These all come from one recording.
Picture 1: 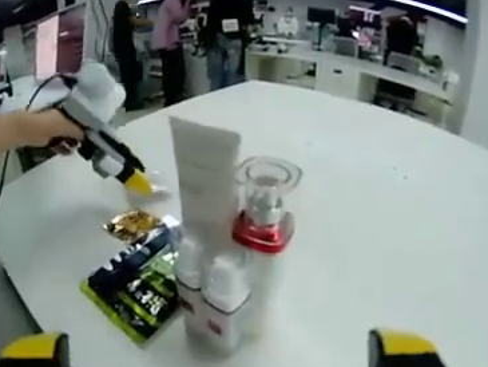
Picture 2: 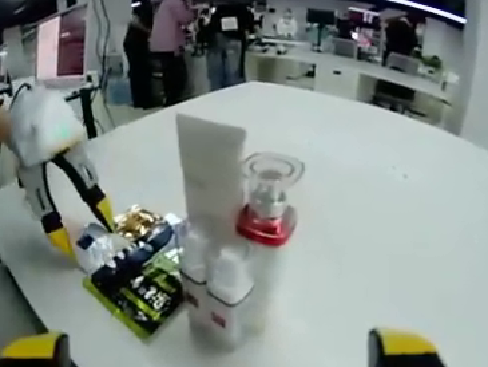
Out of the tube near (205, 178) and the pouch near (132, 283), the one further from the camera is the pouch.
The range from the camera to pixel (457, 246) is 35 cm.
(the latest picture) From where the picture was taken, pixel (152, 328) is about 23 cm away.
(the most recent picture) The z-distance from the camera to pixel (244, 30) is 235 cm.
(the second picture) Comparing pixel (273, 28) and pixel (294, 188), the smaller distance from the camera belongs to pixel (294, 188).
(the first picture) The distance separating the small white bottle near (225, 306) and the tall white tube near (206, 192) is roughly 8 cm.
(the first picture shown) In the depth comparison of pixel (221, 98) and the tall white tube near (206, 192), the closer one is the tall white tube near (206, 192).
